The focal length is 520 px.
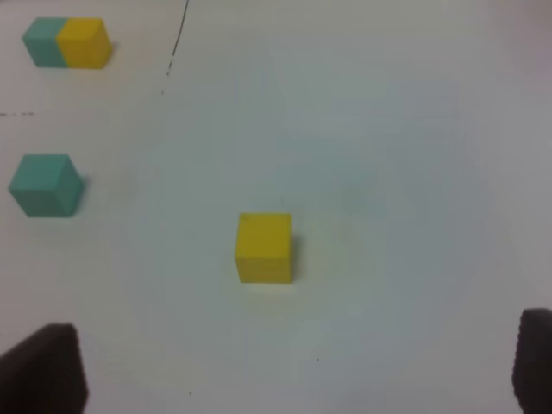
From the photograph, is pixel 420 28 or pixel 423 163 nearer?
pixel 423 163

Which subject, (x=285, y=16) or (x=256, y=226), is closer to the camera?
(x=256, y=226)

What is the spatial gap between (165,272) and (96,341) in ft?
0.236

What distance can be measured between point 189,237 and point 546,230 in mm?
288

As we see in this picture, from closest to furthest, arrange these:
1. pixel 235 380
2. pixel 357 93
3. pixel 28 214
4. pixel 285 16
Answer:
1. pixel 235 380
2. pixel 28 214
3. pixel 357 93
4. pixel 285 16

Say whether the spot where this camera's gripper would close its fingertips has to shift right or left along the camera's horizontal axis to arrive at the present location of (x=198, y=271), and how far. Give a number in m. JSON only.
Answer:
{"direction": "left", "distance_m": 0.065}

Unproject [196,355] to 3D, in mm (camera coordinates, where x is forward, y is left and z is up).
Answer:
(373, 56, -104)

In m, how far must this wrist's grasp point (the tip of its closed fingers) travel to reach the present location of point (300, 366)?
0.254

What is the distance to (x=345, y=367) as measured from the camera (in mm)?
358

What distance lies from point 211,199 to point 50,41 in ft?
0.902

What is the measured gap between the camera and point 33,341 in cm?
10.6

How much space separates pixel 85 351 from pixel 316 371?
0.552ft

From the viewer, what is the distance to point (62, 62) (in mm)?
590

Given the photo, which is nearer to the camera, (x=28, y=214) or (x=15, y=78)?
(x=28, y=214)

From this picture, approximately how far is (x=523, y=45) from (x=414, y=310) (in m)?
0.356

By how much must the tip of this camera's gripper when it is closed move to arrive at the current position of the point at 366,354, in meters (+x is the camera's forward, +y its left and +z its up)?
(0.243, -0.060, -0.070)

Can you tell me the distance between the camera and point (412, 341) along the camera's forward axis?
36.6 centimetres

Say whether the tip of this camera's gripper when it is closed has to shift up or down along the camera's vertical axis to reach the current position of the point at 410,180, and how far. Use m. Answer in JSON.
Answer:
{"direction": "up", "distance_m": 0.057}

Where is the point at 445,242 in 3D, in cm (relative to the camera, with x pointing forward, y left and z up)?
(41.6, -13.7, -2.6)

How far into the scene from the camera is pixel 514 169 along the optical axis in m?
0.458

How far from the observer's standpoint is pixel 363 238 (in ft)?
1.396

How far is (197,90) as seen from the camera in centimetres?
56.8

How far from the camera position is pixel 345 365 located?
359 millimetres

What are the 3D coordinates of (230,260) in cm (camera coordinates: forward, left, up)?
(42.2, 3.5, -4.1)

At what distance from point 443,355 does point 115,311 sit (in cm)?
24.3

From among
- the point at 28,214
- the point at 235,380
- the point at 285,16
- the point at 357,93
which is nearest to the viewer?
the point at 235,380

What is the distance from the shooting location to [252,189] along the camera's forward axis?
1.542 feet
